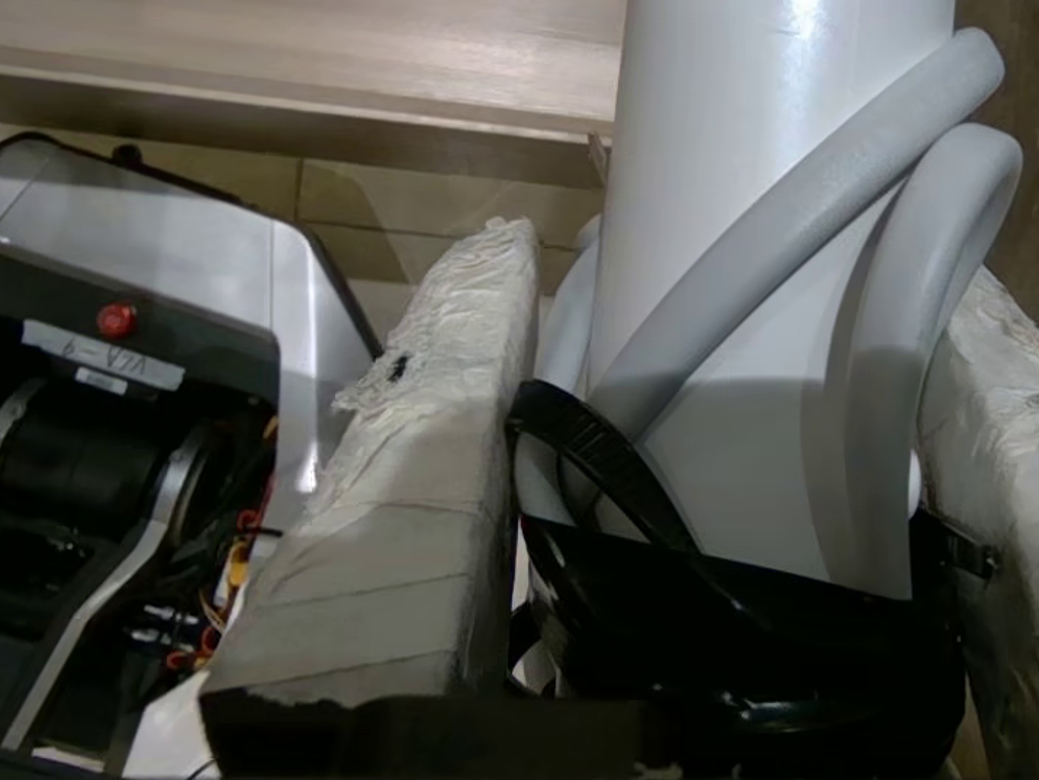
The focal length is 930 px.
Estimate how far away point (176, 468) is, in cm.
77.7
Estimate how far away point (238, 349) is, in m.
0.761
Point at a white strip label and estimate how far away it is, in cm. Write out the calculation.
Pixel: (118, 360)
Endpoints: (24, 332), (182, 381)
Apparent span = sqrt((182 - 24)^2 + (381 - 332)^2) = 165 px
Physical span: about 12.6 cm
Distance = focal length * physical span / apparent span = 930 * 12.6 / 165 = 71.0 cm
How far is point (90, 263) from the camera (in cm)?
74.6
